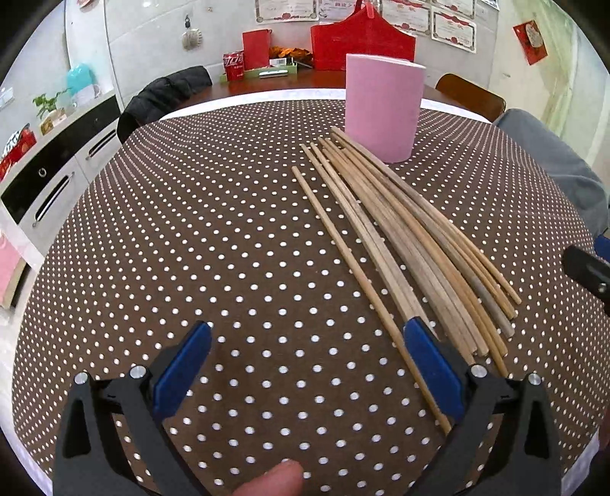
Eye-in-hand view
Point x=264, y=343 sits 13 centimeters from the camera.
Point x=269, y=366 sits 12 centimeters from the camera.
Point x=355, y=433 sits 9 centimeters from the camera.
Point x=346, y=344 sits 13 centimeters from the camera.
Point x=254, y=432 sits 10 centimeters from the camera.
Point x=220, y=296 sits 14 centimeters from the camera.
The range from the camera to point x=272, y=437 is 9 centimeters.
